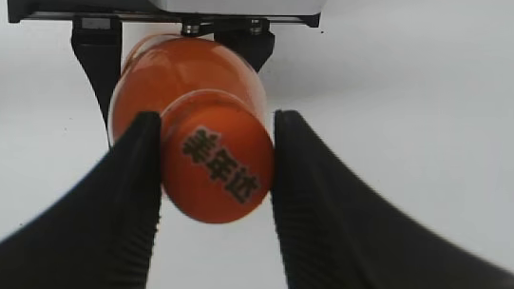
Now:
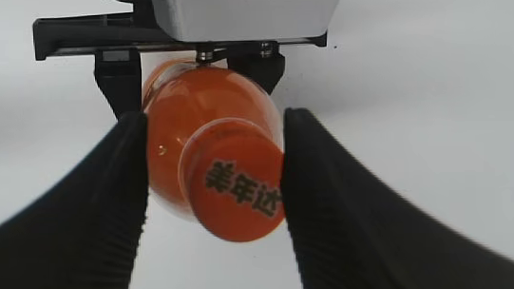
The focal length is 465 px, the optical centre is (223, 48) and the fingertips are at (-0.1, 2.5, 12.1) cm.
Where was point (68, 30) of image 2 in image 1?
out of view
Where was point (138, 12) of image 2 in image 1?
out of view
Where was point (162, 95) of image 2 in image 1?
[141, 64]
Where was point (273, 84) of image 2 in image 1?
[261, 61]
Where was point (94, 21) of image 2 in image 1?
out of view
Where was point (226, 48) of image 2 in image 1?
[213, 22]
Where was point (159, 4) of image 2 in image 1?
out of view
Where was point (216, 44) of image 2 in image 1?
[203, 17]
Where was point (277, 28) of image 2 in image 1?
[271, 2]
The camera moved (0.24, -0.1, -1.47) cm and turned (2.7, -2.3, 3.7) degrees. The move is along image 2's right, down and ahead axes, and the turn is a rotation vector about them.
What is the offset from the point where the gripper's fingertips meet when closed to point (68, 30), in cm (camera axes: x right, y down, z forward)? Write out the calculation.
Match in image 1: out of view, so can't triangulate
Depth ≈ 23.8 cm
Right of the camera = (x − centre x) × depth ÷ focal length = (68 − 223) × 23.8 ÷ 465 = -7.9 cm
Down from the camera = (y − centre y) × depth ÷ focal length = (30 − 48) × 23.8 ÷ 465 = -0.9 cm
Offset = (right, down, depth) − fingertips = (-7.9, -0.9, 23.8) − (-0.1, 2.5, 12.1) = (-7.8, -3.4, 11.7) cm
Between the fingers? no
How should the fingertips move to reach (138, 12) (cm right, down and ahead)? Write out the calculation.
Match in image 1: out of view, so can't triangulate
Depth ≈ 23.4 cm
Right of the camera = (x − centre x) × depth ÷ focal length = (138 − 223) × 23.4 ÷ 465 = -4.3 cm
Down from the camera = (y − centre y) × depth ÷ focal length = (12 − 48) × 23.4 ÷ 465 = -1.8 cm
Offset = (right, down, depth) − fingertips = (-4.3, -1.8, 23.4) − (-0.1, 2.5, 12.1) = (-4.2, -4.3, 11.3) cm
Between the fingers? no
